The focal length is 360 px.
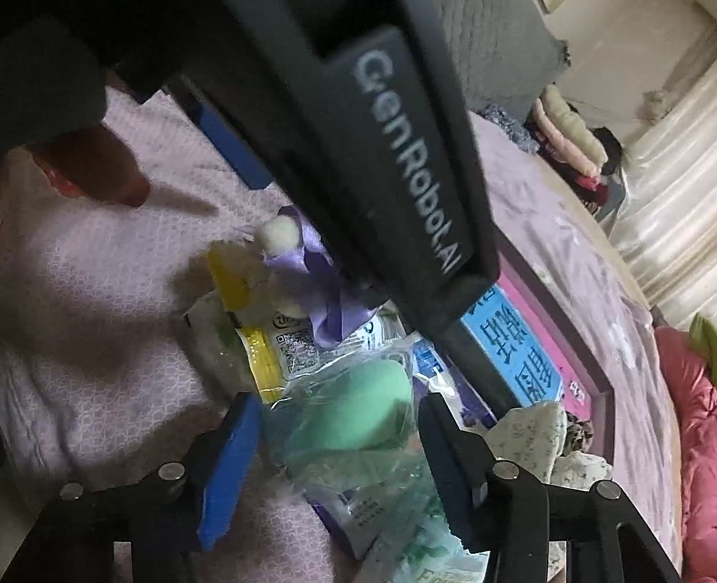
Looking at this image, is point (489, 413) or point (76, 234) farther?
point (489, 413)

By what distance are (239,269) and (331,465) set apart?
8.5cm

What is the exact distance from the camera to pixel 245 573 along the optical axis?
96 mm

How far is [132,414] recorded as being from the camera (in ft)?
0.359

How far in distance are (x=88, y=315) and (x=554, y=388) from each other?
14.12 inches

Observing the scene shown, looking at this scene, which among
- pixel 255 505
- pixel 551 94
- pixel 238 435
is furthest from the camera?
pixel 551 94

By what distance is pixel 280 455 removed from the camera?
0.355 ft

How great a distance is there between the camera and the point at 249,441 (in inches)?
3.80

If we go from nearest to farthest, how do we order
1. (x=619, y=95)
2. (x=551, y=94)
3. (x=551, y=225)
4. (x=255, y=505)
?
(x=255, y=505) → (x=551, y=225) → (x=551, y=94) → (x=619, y=95)

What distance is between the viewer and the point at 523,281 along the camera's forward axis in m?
0.381

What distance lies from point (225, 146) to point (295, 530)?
6.21 inches

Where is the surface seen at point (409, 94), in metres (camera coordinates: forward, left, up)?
(0.036, -0.006, 0.022)

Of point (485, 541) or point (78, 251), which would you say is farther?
point (78, 251)

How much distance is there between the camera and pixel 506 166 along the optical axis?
27.43 inches

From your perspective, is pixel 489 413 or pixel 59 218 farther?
pixel 489 413

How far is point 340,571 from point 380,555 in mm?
22

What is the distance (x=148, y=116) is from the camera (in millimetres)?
202

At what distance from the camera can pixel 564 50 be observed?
135.6 cm

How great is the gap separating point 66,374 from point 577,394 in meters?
0.419

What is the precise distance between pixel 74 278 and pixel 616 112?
3040mm

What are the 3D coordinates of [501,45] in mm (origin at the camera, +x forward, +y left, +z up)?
(973, -507, 862)

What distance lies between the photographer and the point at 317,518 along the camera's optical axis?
12.4 cm

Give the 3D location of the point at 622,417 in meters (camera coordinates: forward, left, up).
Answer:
(0.355, -0.346, -0.158)
